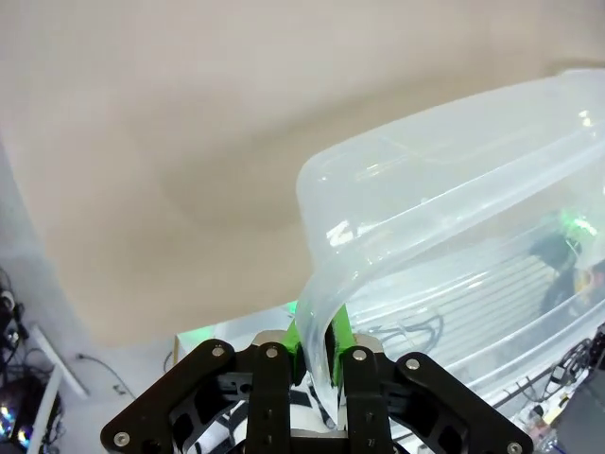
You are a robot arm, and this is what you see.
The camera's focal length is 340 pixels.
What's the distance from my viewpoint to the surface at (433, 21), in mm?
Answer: Close to 281 mm.
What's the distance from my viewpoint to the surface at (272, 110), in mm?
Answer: Close to 286 mm.
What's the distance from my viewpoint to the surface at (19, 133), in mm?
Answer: Close to 230 mm.
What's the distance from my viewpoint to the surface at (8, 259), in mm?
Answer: Close to 1036 mm.
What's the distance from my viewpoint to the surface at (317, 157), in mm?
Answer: Close to 312 mm.
